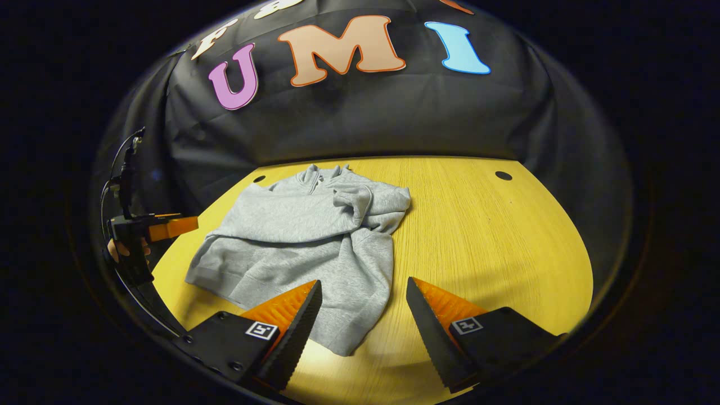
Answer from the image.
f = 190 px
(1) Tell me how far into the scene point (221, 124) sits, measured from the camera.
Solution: About 52.9 cm.
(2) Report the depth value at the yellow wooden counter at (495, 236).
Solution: About 24.7 cm.
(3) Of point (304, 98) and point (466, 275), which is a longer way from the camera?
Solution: Point (304, 98).
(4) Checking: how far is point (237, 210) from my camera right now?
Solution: About 33.8 cm.
